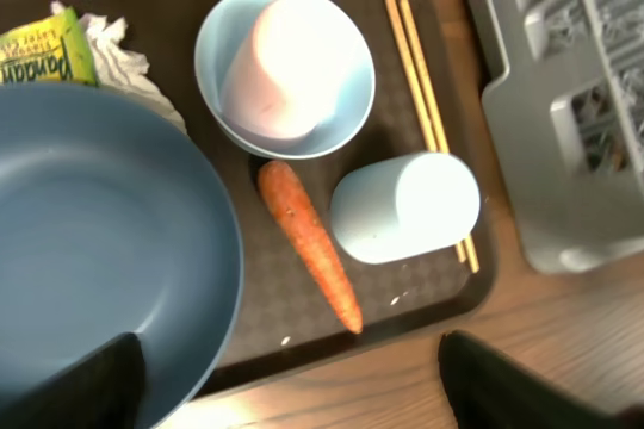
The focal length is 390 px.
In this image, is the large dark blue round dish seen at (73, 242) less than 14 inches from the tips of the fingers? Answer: yes
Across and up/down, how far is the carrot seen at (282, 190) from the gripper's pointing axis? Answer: 0.2 inches left and 1.0 inches down
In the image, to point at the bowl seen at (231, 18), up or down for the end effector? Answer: up
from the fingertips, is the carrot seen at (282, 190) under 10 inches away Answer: yes
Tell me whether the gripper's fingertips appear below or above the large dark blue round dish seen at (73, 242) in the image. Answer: below
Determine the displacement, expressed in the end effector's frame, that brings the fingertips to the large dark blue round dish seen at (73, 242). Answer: 5.4 inches left, 2.0 inches down and 5.6 inches forward
